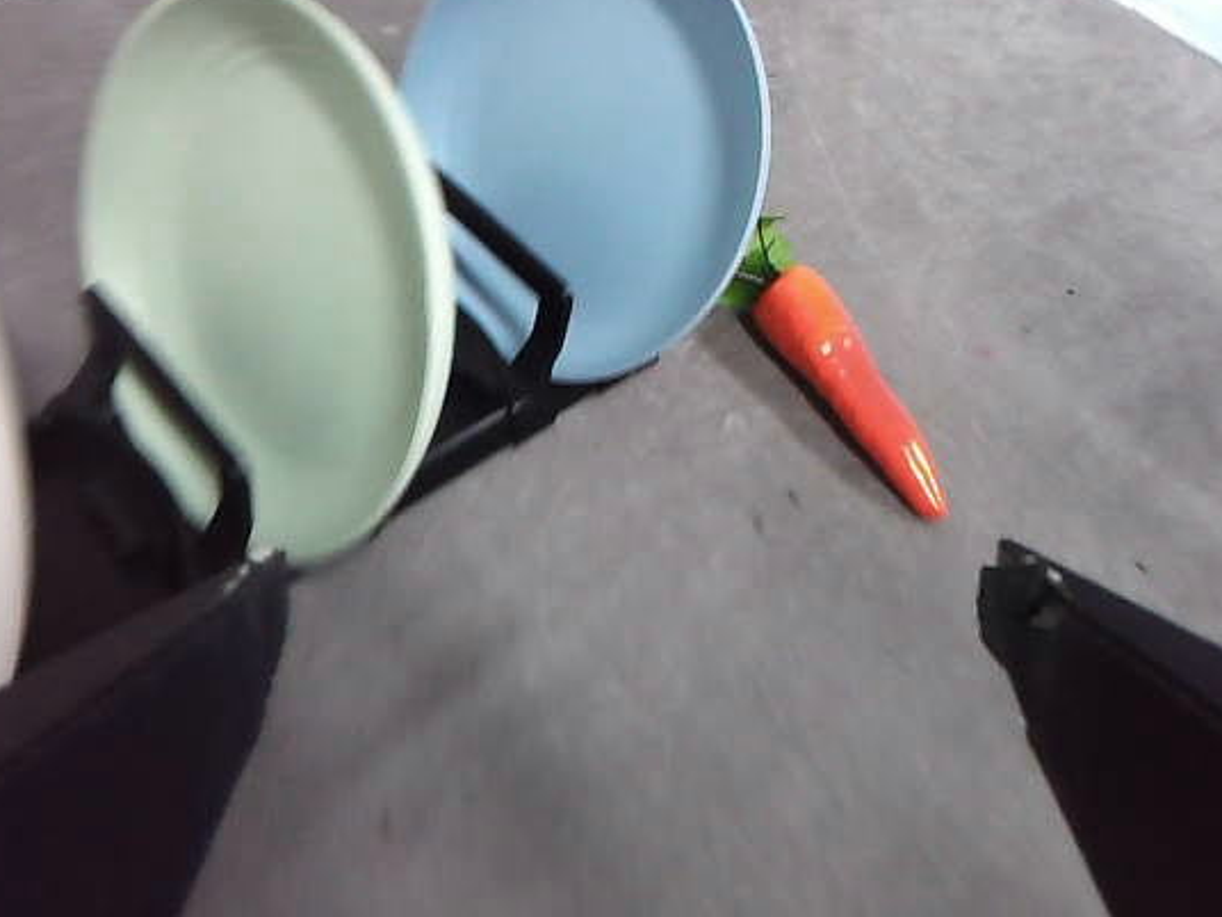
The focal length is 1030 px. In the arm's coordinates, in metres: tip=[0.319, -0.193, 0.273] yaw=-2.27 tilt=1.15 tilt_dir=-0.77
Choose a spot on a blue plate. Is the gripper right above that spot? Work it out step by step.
Blue plate: pixel (587, 78)
Going straight down, the gripper lands: below the picture
Gap right in the picture ≈ -0.004 m
Gap up in the picture ≈ 0.339 m
Picture right, in the arm's axes = (cos(yaw), sin(yaw)) = (cos(-2.27), sin(-2.27)) = (-0.644, -0.765)
Picture up, in the arm's axes = (-sin(yaw), cos(yaw)) = (0.765, -0.644)
Move = gap right * picture right + gap up * picture up = -0.004 * (-0.644, -0.765) + 0.339 * (0.765, -0.644) = (0.262, -0.215) m
New position = tip + move = (0.319, -0.193) + (0.262, -0.215) = (0.581, -0.408) m
Length of the move = sqrt(0.262^2 + (-0.215)^2) = 0.339 m
Lined up (within 0.02 m)? 0.339 >= 0.02, so no
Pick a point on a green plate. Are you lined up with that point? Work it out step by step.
Green plate: pixel (263, 222)
Going straight down, the gripper lands: below the picture
Gap right in the picture ≈ -0.120 m
Gap up in the picture ≈ 0.239 m
Picture right, in the arm's axes = (cos(yaw), sin(yaw)) = (cos(-2.27), sin(-2.27)) = (-0.644, -0.765)
Picture up, in the arm's axes = (-sin(yaw), cos(yaw)) = (0.765, -0.644)
Move = gap right * picture right + gap up * picture up = -0.120 * (-0.644, -0.765) + 0.239 * (0.765, -0.644) = (0.260, -0.062) m
New position = tip + move = (0.319, -0.193) + (0.260, -0.062) = (0.579, -0.255) m
Length of the move = sqrt(0.260^2 + (-0.062)^2) = 0.267 m
Lined up (within 0.02 m)? 0.267 >= 0.02, so no
